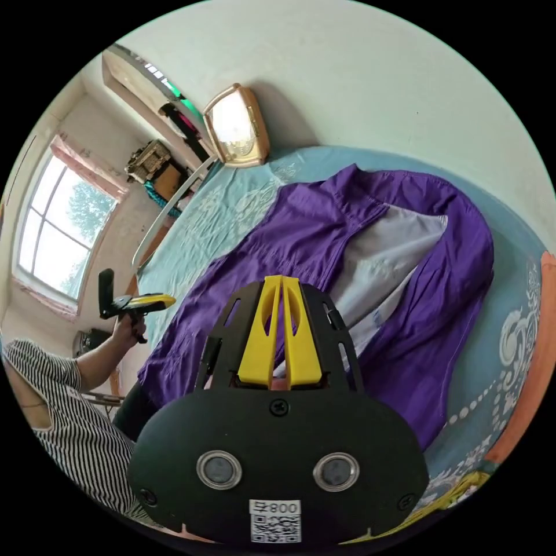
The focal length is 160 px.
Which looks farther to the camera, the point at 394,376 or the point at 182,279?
the point at 182,279

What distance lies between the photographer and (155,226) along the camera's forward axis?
594 millimetres

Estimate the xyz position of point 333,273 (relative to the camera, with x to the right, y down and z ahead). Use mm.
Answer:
(74, -12, 215)

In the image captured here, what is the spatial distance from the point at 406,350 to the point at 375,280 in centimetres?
9.4

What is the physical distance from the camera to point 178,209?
59.68 inches

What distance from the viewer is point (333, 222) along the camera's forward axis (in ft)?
0.81

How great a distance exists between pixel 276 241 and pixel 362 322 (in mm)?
202

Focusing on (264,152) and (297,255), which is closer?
(297,255)

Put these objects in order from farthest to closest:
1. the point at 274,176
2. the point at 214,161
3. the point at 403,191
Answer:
the point at 214,161
the point at 274,176
the point at 403,191

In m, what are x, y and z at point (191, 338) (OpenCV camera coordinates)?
(-0.193, 0.122, 0.311)

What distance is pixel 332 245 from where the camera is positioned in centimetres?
22.8

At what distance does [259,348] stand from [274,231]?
0.867ft

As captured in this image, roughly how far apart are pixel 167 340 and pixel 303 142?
2.271 feet

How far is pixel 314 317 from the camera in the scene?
0.277 feet

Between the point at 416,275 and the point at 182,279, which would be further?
the point at 182,279

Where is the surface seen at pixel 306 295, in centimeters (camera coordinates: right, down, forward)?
(1.6, 0.8, 9.8)

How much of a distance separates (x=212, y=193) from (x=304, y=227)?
501 millimetres

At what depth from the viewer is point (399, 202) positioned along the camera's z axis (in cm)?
20.0

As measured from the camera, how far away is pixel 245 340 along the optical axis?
7.2 centimetres

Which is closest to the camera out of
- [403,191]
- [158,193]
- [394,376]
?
[394,376]

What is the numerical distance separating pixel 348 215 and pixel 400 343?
0.666 ft

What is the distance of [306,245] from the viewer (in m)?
0.26

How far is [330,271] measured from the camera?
0.21 m
